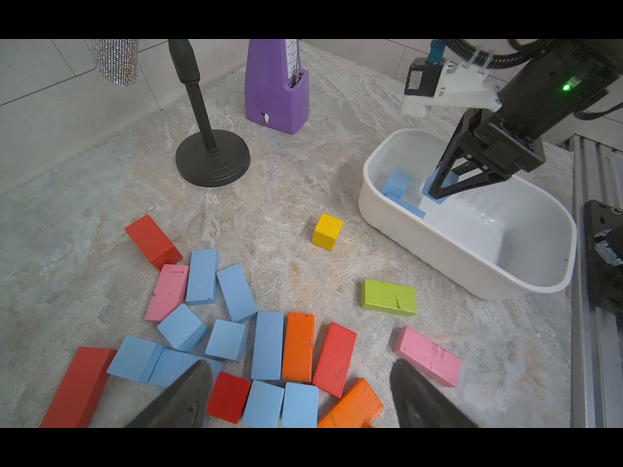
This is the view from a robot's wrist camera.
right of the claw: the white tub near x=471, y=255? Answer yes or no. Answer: Yes
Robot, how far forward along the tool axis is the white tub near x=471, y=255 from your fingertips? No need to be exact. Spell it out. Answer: Thirteen centimetres
